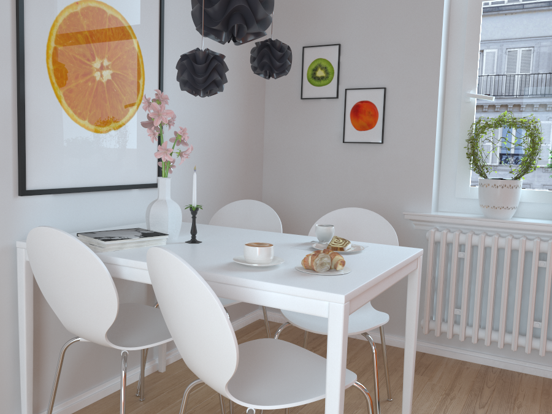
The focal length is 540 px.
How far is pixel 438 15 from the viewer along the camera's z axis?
3013 mm

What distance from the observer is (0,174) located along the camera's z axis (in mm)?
1905

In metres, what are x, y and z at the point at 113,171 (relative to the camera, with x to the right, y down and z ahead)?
(-0.72, -0.16, 2.38)

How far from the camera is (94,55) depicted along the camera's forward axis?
2238mm

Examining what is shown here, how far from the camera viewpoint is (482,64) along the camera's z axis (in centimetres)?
309

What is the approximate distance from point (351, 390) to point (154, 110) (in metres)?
1.59

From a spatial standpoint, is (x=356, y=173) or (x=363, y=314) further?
(x=356, y=173)

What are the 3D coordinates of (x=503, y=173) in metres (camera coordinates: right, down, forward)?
(1.26, -0.18, 3.08)

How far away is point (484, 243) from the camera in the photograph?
2.87 meters

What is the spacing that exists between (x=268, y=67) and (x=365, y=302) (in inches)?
42.0

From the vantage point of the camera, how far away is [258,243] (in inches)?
65.9

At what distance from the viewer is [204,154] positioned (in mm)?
2999

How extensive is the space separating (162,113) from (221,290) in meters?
0.84

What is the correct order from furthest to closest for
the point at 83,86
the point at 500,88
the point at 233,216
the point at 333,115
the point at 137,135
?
the point at 333,115 → the point at 500,88 → the point at 233,216 → the point at 137,135 → the point at 83,86

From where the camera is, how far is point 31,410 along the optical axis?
2.03 m

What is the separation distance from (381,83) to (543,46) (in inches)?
33.6

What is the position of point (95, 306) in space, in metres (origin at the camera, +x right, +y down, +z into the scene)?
(-0.57, 0.32, 1.70)

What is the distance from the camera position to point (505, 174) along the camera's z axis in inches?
121

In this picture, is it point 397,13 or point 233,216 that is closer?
point 233,216

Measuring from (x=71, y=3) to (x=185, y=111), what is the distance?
0.84 m

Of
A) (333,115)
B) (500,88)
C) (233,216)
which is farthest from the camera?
(333,115)

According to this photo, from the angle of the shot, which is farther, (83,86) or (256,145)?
(256,145)

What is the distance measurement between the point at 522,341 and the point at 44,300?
7.62 ft
